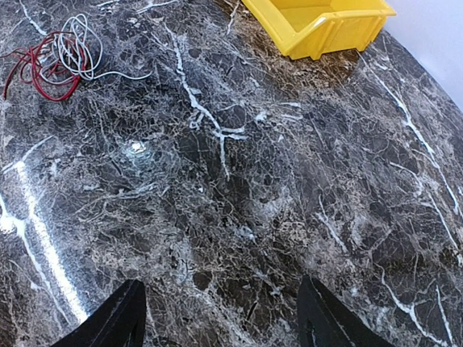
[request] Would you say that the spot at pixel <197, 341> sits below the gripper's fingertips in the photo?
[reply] yes
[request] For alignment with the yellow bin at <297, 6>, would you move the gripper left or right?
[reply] right
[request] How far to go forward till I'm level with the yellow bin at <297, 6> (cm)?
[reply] 36.7 cm
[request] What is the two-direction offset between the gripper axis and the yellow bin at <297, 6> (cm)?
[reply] right by 11.4 cm and up by 13.1 cm
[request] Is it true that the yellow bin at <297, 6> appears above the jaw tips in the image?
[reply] yes
